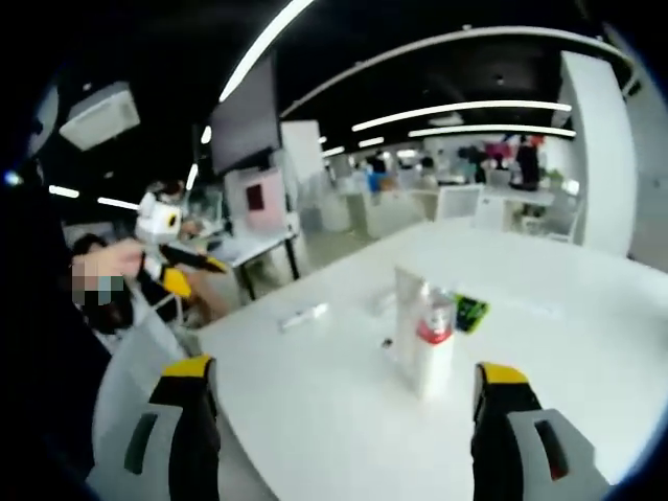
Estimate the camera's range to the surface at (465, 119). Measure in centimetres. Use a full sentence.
The surface at (465, 119) has a depth from the camera of 335 cm.
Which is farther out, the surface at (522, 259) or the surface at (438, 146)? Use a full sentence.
Looking at the surface at (522, 259) and the surface at (438, 146), the one further back is the surface at (438, 146).
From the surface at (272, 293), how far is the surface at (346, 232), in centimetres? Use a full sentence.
The 3D distance between the surface at (272, 293) and the surface at (346, 232) comes to 337 cm.
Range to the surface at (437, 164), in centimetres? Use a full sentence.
From where the picture was taken, the surface at (437, 164) is about 410 cm away.
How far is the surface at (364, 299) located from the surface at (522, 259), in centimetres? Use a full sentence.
Between the surface at (364, 299) and the surface at (522, 259), the distance is 57 cm.
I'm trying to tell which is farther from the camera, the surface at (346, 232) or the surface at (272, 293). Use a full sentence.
For the surface at (346, 232) versus the surface at (272, 293), the deeper object is the surface at (346, 232).
